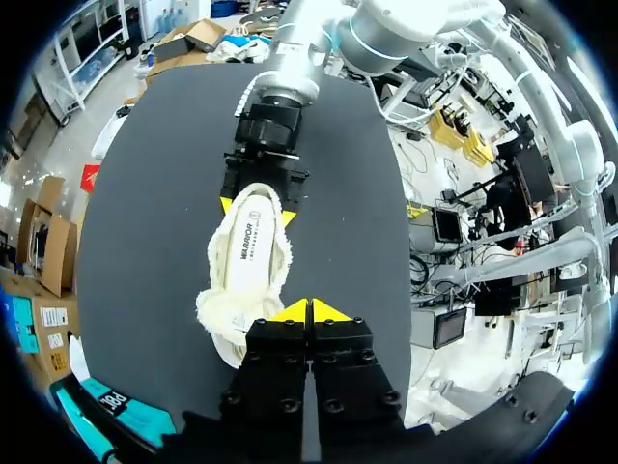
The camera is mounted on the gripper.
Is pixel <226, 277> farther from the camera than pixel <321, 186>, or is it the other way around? pixel <321, 186>
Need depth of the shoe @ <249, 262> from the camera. 27.5 cm
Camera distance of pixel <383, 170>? 41.1 cm
